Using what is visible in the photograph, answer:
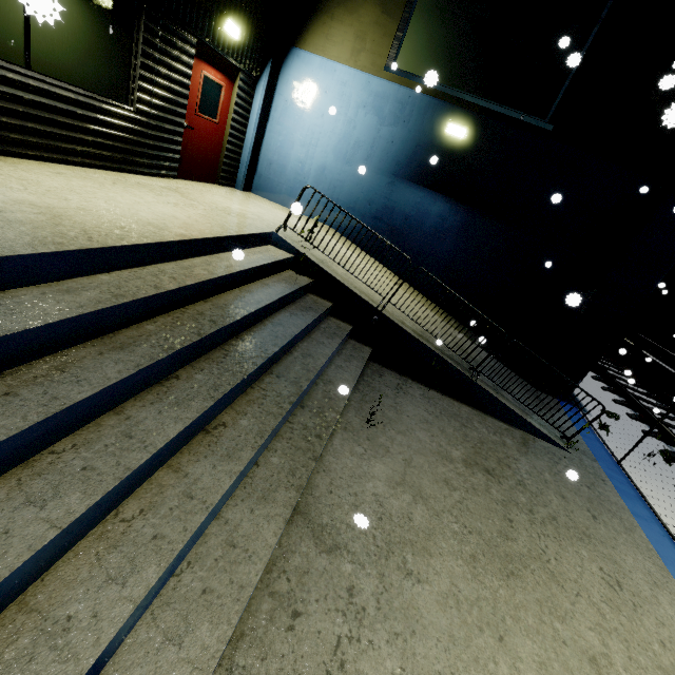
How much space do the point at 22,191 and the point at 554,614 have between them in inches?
262

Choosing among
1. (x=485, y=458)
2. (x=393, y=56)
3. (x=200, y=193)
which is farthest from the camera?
(x=393, y=56)

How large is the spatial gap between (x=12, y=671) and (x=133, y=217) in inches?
156

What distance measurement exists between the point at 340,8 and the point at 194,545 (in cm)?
1041

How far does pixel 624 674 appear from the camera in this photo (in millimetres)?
2869

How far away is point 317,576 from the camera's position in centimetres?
268

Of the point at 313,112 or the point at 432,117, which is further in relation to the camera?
the point at 313,112

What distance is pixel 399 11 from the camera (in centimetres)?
738

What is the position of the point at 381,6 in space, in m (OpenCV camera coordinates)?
(0.96, -7.29, 7.44)

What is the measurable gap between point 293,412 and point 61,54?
222 inches

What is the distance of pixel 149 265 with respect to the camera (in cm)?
362

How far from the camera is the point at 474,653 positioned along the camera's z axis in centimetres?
260

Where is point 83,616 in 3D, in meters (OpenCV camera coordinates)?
(-1.25, 1.38, 1.67)

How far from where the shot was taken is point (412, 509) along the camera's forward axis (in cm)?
361

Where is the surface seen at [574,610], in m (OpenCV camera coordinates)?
(2.27, 2.62, 3.24)

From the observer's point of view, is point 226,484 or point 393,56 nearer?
point 226,484

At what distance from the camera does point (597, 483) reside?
5414 millimetres

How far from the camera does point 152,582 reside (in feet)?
6.17

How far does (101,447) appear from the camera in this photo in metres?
2.20

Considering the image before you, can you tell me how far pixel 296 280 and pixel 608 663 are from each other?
5.70 m

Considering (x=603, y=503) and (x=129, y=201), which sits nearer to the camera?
(x=129, y=201)

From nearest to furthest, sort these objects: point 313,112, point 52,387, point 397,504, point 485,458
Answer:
point 52,387
point 397,504
point 485,458
point 313,112

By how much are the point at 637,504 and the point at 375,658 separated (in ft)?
17.5
